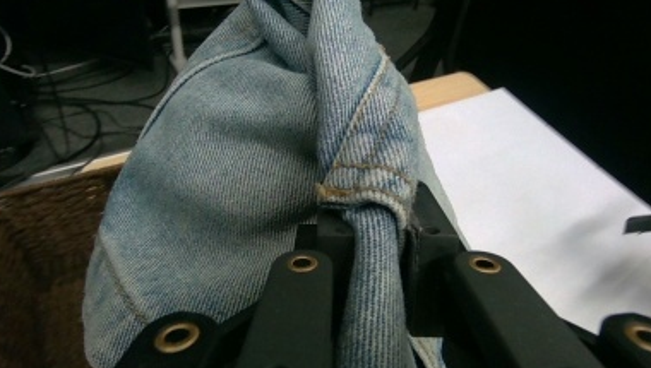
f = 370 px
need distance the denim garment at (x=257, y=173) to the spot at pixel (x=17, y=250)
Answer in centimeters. 35.7 centimeters
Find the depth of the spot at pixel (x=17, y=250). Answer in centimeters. 34.9 centimeters
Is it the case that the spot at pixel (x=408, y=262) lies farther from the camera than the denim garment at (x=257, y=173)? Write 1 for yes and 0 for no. 0
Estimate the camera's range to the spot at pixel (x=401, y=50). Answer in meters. 2.196 meters
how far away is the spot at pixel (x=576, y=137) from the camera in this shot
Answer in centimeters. 140.9 centimeters
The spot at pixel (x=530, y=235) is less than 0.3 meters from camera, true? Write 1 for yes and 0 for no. 0
